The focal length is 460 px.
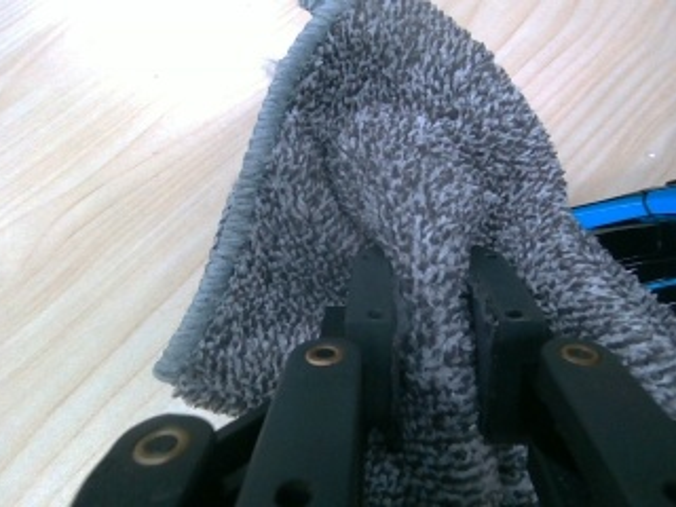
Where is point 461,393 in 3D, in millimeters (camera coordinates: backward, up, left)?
(-79, -25, -22)

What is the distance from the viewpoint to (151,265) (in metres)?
0.168

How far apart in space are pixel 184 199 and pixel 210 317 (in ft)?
0.293

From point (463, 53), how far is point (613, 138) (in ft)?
0.332

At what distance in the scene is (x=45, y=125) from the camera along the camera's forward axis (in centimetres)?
19.5

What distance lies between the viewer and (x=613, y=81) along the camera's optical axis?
0.575 ft

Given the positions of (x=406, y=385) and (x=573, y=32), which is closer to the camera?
(x=406, y=385)

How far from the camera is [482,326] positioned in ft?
0.251

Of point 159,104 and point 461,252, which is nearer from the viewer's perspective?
point 461,252

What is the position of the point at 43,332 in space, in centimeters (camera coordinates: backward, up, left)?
(-16.4, -2.7, 9.9)

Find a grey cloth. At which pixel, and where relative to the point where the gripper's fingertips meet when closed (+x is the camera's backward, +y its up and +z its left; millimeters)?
[408, 180], offset (18, 23, 6)

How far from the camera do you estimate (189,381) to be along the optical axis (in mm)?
99

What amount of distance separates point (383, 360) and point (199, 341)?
0.044m

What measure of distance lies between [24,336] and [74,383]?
2.6 cm

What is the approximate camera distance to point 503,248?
3.97 inches

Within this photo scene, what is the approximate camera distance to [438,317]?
8.3 centimetres

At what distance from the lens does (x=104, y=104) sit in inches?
7.72

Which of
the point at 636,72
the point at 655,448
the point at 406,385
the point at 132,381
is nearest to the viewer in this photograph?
the point at 655,448
